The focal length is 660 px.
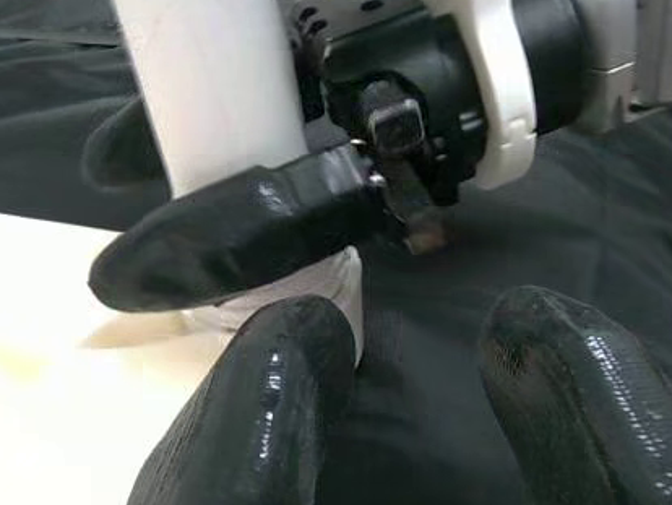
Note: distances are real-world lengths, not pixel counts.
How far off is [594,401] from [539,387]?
0.013 meters

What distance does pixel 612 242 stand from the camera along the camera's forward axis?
0.254m

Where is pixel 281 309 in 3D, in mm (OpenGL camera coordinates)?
(-8, -8, -93)

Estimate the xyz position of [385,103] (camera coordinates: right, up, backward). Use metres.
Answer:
(0.010, 0.031, -0.140)

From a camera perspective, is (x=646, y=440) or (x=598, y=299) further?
(x=598, y=299)

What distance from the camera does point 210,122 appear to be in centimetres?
13.7

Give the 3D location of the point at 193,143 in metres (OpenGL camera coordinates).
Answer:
(-0.030, 0.023, -0.140)

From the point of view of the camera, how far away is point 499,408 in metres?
0.100

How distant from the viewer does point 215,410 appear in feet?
0.217

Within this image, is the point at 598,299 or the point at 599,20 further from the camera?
the point at 598,299

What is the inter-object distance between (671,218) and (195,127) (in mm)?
208

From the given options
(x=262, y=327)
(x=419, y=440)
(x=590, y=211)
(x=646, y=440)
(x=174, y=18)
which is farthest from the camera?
(x=590, y=211)

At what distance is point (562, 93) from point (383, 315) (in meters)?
0.094

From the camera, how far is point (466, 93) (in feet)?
0.489

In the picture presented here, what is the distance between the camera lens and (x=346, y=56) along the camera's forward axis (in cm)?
14.4

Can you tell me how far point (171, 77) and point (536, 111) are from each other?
3.65 inches

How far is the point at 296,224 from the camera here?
0.441ft

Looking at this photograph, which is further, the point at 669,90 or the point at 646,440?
the point at 669,90

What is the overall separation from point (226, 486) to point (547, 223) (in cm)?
23.0

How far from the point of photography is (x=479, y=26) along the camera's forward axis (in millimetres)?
143

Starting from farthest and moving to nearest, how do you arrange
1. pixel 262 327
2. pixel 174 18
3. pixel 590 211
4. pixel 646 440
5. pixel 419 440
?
1. pixel 590 211
2. pixel 419 440
3. pixel 174 18
4. pixel 262 327
5. pixel 646 440

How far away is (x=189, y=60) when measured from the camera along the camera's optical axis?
0.434ft

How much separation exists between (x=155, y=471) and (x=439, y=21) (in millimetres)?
118
